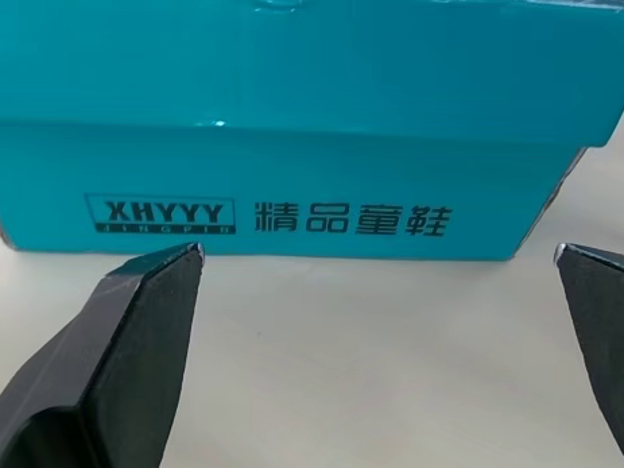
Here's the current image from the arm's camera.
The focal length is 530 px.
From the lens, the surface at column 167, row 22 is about 14.5 centimetres away.
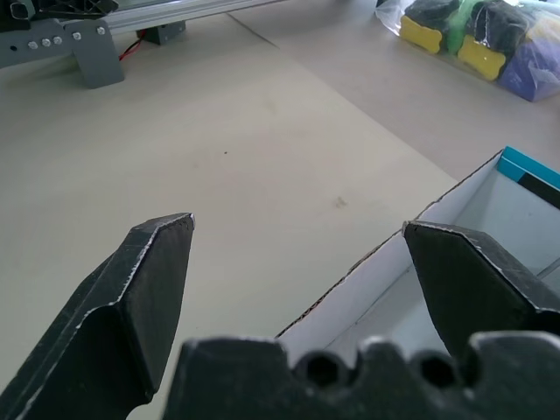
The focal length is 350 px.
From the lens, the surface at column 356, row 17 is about 54.9 centimetres away.
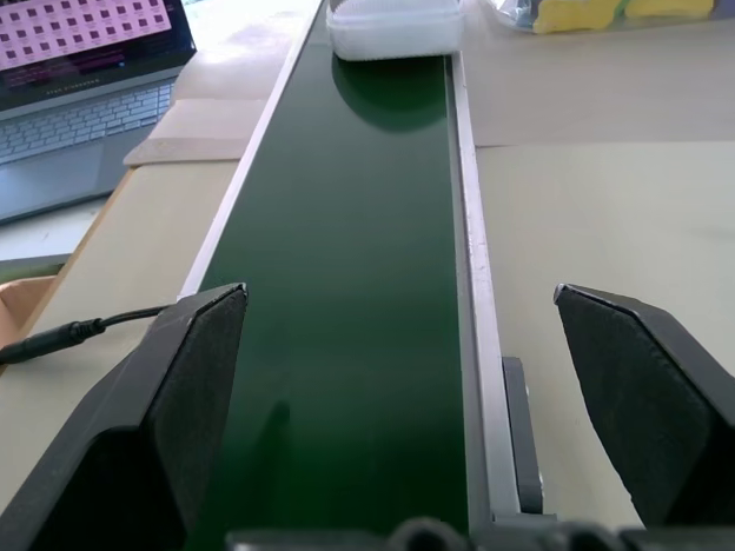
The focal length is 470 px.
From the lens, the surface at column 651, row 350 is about 7.1 centimetres away.
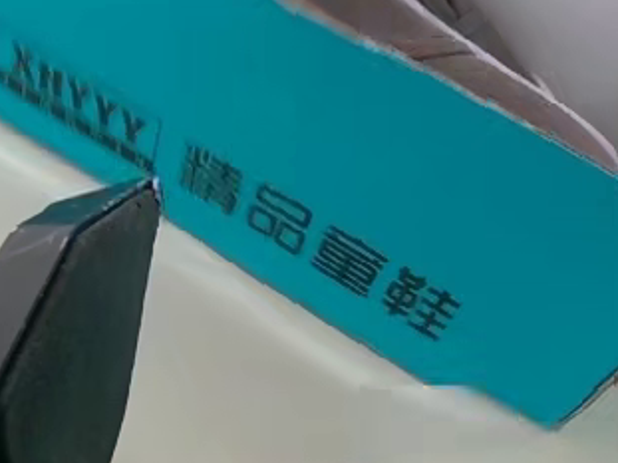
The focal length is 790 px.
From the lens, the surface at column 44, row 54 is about 20.9 centimetres away.
